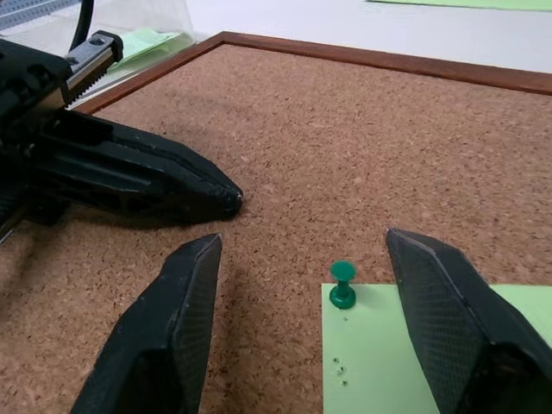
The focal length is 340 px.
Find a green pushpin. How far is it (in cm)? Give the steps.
Pixel: (342, 285)
Opposite edges: (342, 260), (342, 309)
Size in the image = 309 - 260 = 49 px
Actual size ≈ 1.4 cm
Distance = focal length * actual size / size in the image = 340 * 1.4 / 49 = 9.7 cm
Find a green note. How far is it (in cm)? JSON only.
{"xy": [406, 345], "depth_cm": 8.8}
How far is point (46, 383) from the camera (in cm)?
9.5
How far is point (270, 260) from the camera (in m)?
0.11
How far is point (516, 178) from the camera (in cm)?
12.3
